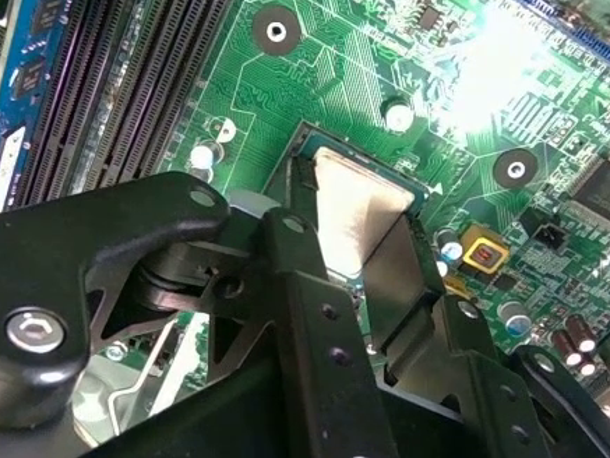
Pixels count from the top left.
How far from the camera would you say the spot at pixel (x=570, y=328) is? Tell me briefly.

Around 178 millimetres.

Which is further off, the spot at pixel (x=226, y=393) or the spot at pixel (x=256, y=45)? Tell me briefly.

Probably the spot at pixel (x=256, y=45).

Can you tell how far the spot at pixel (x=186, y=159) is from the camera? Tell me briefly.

Its depth is about 155 millimetres.

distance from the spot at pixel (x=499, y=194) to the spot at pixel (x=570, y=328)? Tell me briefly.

roughly 56 millimetres

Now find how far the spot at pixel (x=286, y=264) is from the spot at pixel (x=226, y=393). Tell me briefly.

Approximately 31 millimetres.

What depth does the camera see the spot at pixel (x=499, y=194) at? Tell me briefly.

159 millimetres, roughly.

